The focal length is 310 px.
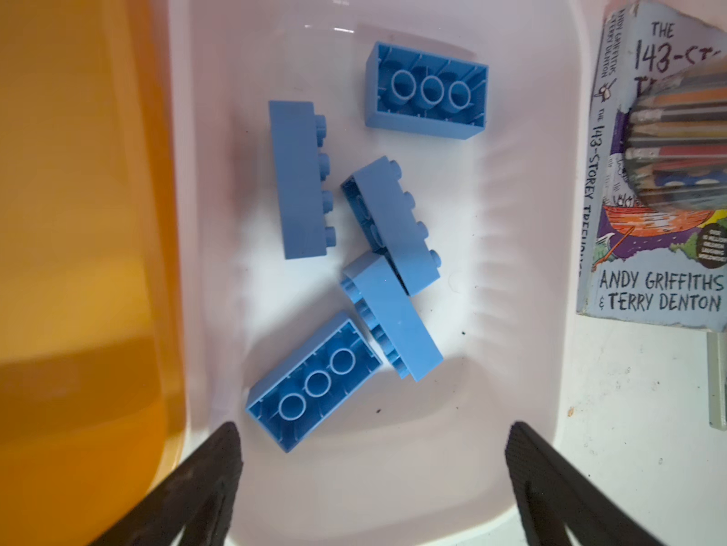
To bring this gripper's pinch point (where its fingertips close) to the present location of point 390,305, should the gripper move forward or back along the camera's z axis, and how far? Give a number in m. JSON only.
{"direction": "forward", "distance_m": 0.057}

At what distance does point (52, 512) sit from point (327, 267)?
0.454 feet

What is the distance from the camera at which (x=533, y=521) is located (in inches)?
3.17

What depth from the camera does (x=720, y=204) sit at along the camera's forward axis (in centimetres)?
17.8

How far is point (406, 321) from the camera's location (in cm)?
15.5

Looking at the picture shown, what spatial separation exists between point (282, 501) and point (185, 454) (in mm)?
58

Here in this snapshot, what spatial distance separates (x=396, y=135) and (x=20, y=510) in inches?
8.70

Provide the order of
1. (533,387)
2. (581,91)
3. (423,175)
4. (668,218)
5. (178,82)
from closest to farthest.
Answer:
(178,82) < (581,91) < (533,387) < (423,175) < (668,218)

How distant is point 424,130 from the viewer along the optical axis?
0.549 ft

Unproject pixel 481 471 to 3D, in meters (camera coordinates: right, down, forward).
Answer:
(0.064, 0.099, 0.163)

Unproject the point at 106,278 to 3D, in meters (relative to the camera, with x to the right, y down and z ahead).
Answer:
(-0.119, 0.002, 0.147)

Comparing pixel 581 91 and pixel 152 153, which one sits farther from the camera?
pixel 581 91

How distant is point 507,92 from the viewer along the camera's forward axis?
0.164 metres

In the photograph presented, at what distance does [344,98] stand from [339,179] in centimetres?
4.0

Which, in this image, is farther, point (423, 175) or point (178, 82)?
point (423, 175)

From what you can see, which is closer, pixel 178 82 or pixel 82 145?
pixel 178 82

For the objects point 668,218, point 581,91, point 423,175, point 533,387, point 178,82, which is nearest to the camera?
point 178,82

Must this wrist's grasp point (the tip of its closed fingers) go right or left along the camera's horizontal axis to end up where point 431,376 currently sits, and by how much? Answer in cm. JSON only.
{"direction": "right", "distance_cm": 4.2}

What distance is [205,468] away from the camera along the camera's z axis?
7.9 centimetres

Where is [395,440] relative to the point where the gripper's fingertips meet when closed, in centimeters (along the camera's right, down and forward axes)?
(1.7, 4.8, 9.6)

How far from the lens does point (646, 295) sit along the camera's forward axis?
0.690 feet

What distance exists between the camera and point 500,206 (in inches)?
6.92

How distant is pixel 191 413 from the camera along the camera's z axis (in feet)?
0.342

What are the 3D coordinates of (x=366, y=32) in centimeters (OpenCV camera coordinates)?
(0.2, -11.9, 16.0)

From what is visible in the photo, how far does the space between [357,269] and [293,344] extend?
0.057 metres

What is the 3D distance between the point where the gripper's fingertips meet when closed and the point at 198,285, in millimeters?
73
